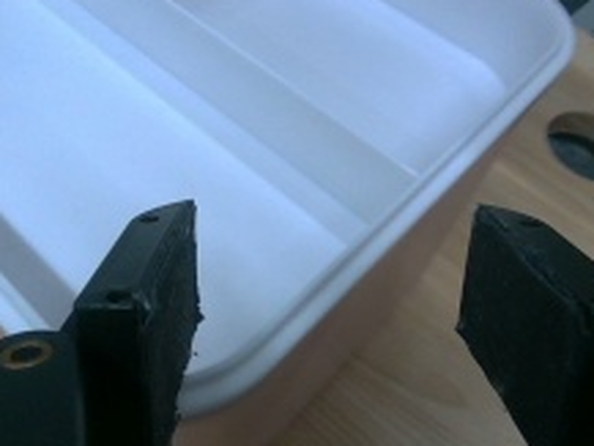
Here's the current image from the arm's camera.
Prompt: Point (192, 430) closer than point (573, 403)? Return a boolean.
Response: false

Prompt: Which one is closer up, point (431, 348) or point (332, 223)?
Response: point (332, 223)

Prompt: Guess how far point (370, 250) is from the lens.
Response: 5.2 inches

